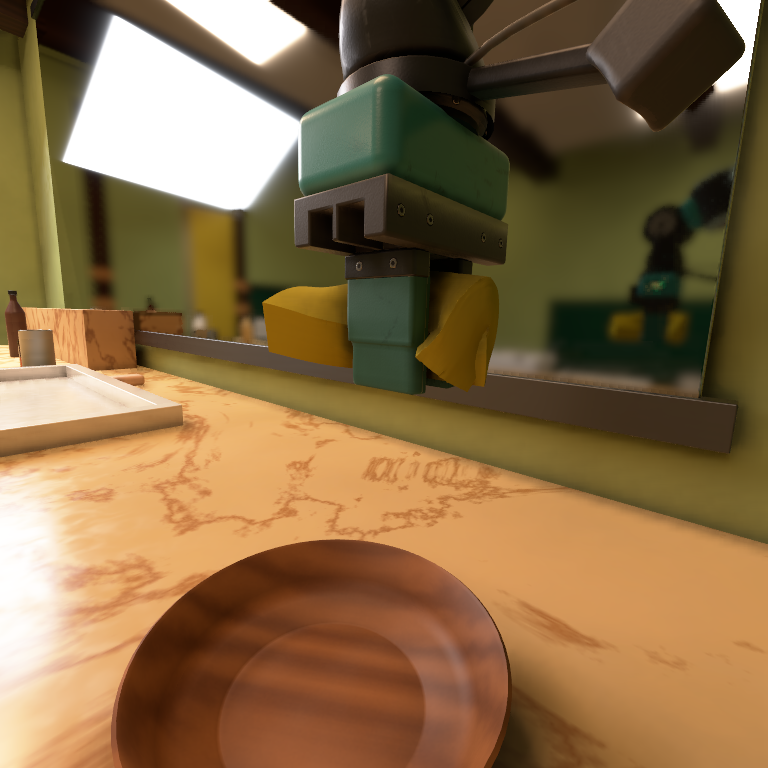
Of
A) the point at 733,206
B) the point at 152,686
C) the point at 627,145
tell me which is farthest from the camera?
the point at 627,145

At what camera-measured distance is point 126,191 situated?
1.421 meters

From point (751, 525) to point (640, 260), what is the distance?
0.965 ft

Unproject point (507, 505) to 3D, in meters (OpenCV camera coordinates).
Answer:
(0.145, 0.142, 0.472)

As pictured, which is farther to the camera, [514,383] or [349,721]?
[514,383]

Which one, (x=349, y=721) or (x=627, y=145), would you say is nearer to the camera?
(x=349, y=721)

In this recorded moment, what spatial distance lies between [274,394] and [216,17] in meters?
0.877

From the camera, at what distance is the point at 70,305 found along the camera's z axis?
2137mm

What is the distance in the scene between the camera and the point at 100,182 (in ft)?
5.244

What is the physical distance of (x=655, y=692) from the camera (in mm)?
238

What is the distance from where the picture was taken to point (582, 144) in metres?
0.459

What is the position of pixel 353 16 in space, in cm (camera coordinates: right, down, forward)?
(-1.2, -13.9, 15.2)

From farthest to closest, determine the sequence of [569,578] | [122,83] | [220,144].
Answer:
1. [122,83]
2. [220,144]
3. [569,578]

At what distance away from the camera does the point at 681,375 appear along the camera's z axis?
1.382 feet

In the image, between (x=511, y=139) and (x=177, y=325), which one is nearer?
(x=511, y=139)

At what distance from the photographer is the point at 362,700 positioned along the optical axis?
8.68 inches

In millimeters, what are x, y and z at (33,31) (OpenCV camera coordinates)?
(-1834, -1845, 2111)

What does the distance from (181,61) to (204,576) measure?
1.299m

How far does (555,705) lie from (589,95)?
566mm

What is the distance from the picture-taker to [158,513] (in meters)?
0.432

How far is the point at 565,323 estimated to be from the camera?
492mm

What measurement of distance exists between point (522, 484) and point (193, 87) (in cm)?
122.1

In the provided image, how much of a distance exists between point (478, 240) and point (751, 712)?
0.992ft
